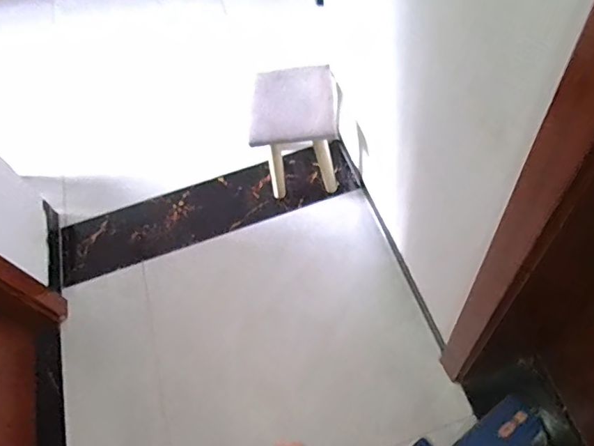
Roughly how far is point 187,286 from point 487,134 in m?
1.063

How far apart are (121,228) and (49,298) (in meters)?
0.304

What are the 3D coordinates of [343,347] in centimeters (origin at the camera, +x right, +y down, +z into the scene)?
(13.9, 36.7, 141.5)

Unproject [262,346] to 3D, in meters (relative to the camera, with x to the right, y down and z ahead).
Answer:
(-0.107, 0.387, 1.519)

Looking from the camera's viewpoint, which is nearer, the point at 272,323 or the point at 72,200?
the point at 272,323

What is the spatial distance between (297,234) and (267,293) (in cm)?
21.8

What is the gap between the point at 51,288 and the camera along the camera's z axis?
5.092ft

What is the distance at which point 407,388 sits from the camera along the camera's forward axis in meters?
1.338

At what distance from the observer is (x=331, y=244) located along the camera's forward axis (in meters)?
1.574

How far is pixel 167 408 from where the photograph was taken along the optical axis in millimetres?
1499

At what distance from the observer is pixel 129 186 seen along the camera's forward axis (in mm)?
1880

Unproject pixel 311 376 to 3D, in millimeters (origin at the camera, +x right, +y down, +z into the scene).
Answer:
(44, 451, 1417)

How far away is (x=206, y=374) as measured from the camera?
1528 mm

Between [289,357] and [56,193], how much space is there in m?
1.041

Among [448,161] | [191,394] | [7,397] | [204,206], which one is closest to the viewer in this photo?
[448,161]

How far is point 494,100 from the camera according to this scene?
0.962 meters

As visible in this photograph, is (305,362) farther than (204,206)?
No

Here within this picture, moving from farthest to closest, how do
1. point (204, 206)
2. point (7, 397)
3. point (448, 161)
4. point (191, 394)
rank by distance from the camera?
point (204, 206)
point (191, 394)
point (7, 397)
point (448, 161)

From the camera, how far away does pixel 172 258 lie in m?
1.654

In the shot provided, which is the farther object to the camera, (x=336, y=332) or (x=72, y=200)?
(x=72, y=200)

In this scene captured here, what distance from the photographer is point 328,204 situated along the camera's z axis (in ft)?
5.374

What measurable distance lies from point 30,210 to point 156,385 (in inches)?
28.08

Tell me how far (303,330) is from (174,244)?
0.530 m
